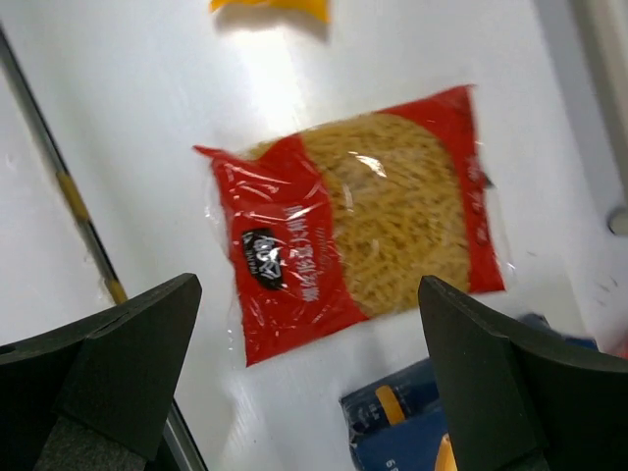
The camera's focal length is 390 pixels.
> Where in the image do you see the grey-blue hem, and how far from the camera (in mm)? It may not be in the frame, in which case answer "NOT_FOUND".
NOT_FOUND
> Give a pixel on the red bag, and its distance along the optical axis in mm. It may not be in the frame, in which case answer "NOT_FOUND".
(363, 226), 281 millimetres
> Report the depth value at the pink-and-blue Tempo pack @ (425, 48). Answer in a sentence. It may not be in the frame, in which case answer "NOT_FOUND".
NOT_FOUND
